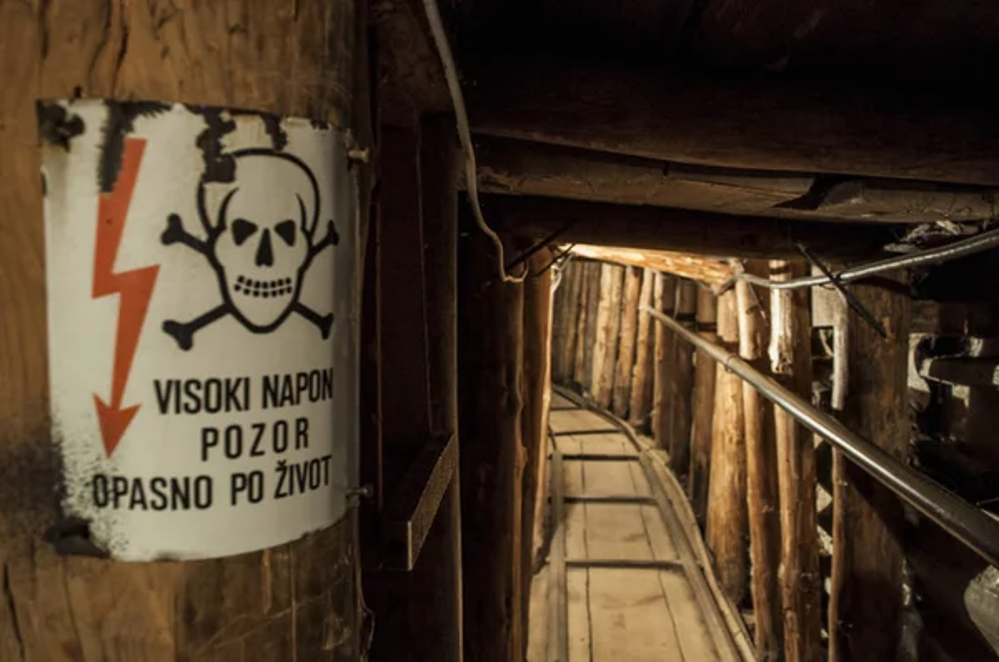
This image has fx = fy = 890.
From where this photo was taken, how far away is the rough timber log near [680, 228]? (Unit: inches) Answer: Estimated at 94in.
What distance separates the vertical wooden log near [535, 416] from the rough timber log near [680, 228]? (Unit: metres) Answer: They're about 1.06m apart.
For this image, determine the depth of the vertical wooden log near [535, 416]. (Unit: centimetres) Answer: About 319cm.
